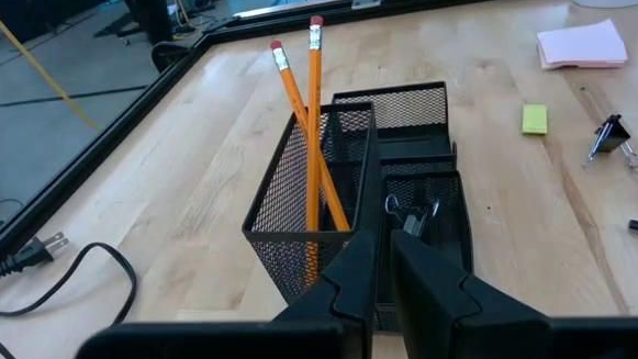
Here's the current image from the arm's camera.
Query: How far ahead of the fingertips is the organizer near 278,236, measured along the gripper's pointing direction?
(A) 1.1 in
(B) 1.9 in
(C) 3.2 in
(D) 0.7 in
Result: B
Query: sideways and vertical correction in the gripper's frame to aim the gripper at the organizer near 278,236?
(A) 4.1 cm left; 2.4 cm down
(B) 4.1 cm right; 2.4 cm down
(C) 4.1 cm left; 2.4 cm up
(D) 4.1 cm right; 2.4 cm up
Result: A
